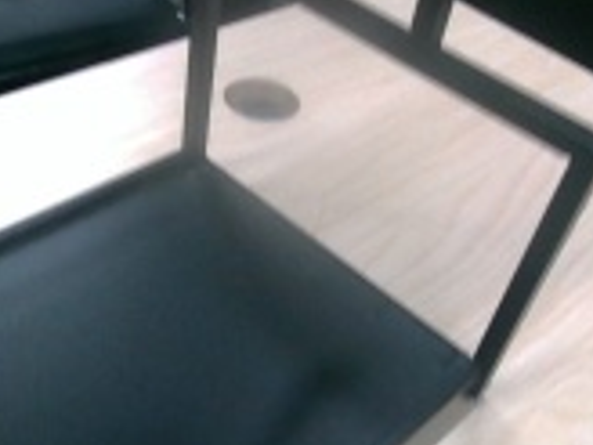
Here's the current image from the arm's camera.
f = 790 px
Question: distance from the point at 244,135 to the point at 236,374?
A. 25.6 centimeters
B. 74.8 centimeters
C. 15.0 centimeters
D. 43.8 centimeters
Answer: C

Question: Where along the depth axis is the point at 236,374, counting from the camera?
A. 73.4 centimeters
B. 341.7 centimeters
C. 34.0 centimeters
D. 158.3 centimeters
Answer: C

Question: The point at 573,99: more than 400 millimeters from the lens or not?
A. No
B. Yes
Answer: B

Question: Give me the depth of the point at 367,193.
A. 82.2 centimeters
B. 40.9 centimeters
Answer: B

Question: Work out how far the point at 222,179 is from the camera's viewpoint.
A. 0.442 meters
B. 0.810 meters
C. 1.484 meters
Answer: A

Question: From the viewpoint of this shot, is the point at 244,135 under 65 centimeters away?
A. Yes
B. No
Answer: A

